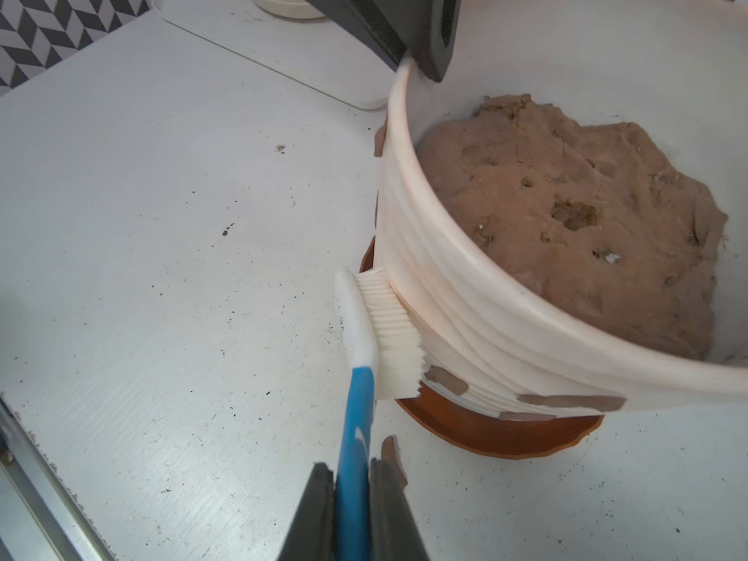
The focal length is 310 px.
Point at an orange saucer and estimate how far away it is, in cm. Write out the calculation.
Pixel: (495, 436)
Edge pixels: (406, 411), (578, 441)
Apparent size = sqrt((578 - 406)**2 + (441 - 411)**2) = 175 px
Physical size ~ 11.2 cm
Depth = focal length * physical size / apparent size = 310 * 11.2 / 175 = 19.8 cm
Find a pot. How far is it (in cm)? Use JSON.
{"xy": [469, 310], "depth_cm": 10.2}
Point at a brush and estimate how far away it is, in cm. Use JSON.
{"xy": [357, 336], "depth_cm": 11.6}
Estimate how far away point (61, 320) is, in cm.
26.9
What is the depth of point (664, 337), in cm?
12.4
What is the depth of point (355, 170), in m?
0.33
